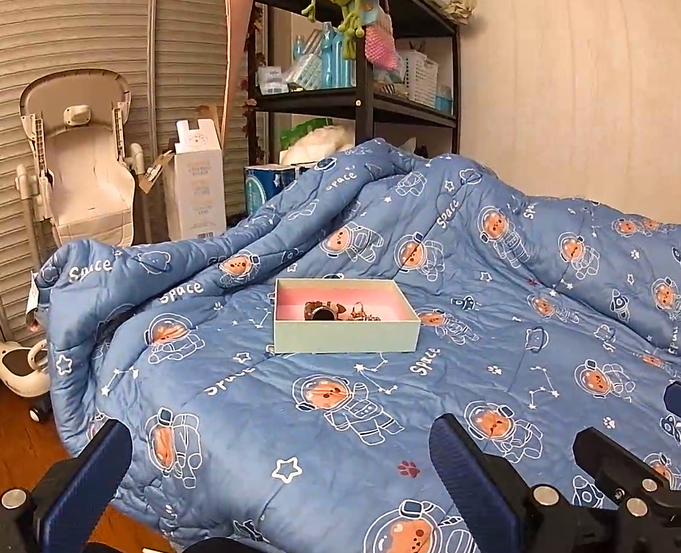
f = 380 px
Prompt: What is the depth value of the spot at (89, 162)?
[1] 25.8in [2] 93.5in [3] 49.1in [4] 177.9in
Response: [3]

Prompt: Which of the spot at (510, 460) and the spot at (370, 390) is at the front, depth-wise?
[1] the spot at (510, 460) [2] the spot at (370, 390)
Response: [1]

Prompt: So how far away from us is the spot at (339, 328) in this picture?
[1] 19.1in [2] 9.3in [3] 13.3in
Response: [1]

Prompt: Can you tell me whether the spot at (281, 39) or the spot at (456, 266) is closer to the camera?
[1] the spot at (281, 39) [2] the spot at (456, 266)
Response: [2]

